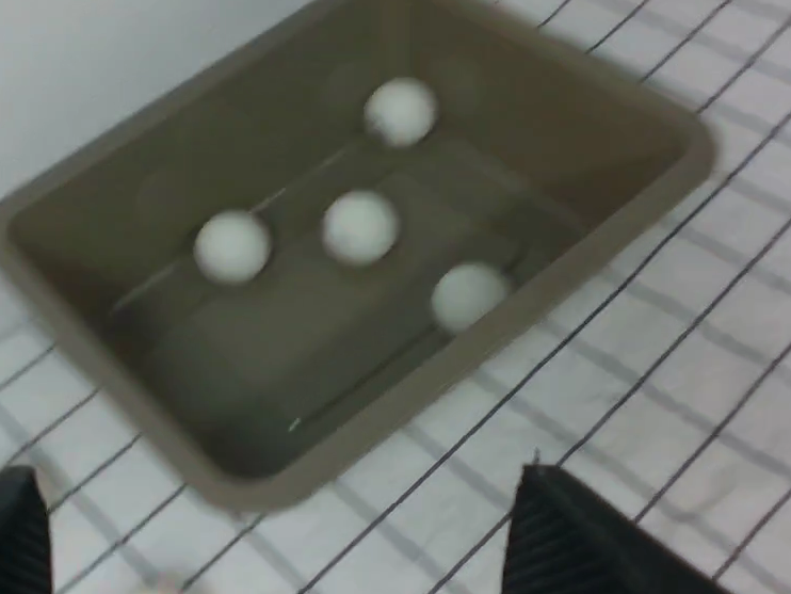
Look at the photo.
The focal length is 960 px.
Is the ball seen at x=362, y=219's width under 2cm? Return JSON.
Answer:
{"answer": false}
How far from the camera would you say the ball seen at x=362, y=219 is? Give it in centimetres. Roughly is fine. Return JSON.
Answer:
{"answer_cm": 46}
